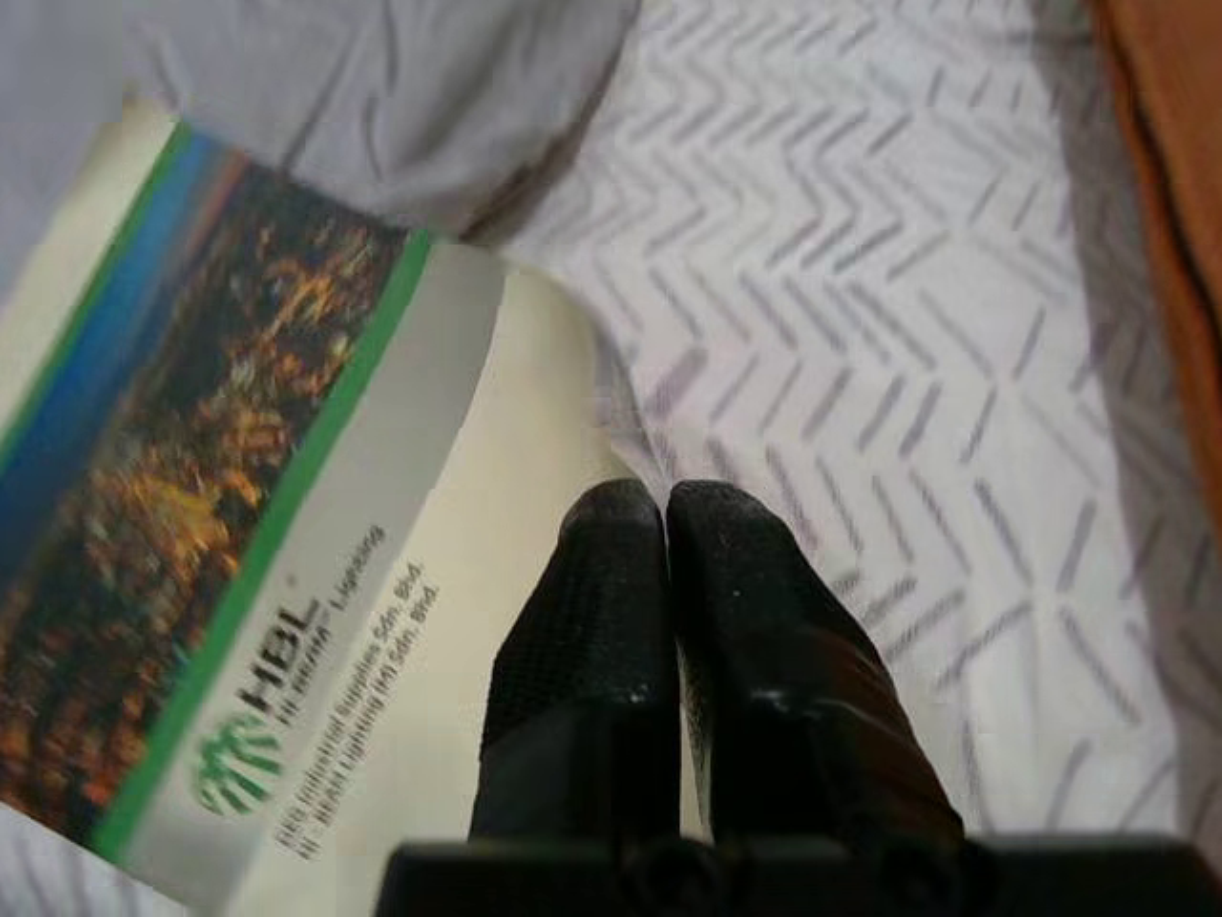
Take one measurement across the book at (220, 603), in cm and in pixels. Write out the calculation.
Physical span: about 18.4 cm
Edges: (110, 861), (381, 227)
Apparent span = sqrt((381 - 110)^2 + (861 - 227)^2) = 689 px
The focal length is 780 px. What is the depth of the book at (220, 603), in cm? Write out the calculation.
Depth = focal length * physical span / apparent span = 780 * 18.4 / 689 = 20.8 cm
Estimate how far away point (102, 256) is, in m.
0.22
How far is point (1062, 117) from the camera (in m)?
0.32
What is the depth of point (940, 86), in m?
0.33
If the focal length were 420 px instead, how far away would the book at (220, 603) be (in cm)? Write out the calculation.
Depth = focal length * physical span / apparent span = 420 * 18.4 / 689 = 11.2 cm
